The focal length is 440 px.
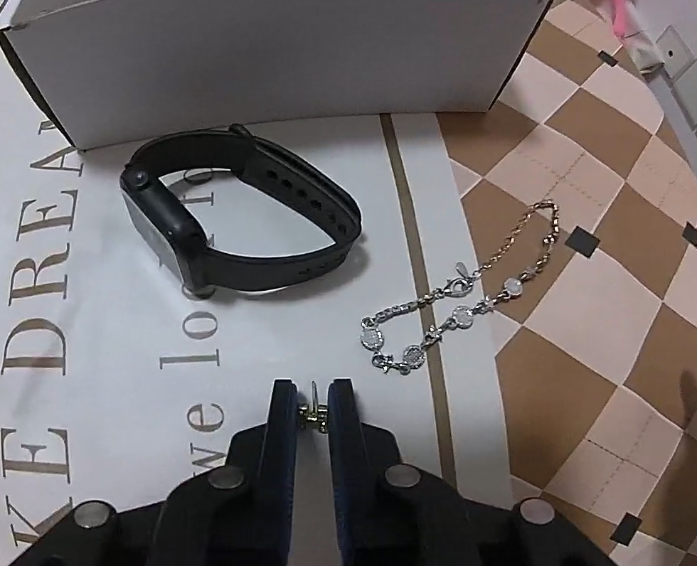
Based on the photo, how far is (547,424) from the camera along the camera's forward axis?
5.45 inches

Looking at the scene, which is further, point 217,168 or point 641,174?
point 641,174

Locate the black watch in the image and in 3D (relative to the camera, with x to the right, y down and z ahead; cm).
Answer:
(235,222), at (-3.9, -2.1, 14.7)

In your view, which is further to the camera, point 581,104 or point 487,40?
point 581,104

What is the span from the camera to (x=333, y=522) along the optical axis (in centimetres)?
12.0

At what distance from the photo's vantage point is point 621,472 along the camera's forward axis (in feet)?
0.445

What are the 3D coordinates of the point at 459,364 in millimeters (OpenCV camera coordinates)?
(37, 27, 142)

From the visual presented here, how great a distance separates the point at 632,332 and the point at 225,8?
190mm

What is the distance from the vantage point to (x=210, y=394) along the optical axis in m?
0.128

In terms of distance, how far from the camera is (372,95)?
158 mm

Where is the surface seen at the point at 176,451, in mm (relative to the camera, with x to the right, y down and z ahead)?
(-53, 53, 121)

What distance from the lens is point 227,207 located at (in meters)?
0.149

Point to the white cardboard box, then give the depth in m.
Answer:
(277, 58), 0.130 m

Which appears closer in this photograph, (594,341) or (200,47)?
(200,47)

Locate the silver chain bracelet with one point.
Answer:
(462,303)

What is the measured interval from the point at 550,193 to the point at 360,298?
0.097 metres

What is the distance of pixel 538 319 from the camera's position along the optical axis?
150 millimetres

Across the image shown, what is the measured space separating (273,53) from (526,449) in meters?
0.158

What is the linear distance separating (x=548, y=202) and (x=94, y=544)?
183 millimetres

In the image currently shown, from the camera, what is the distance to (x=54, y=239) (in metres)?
0.136
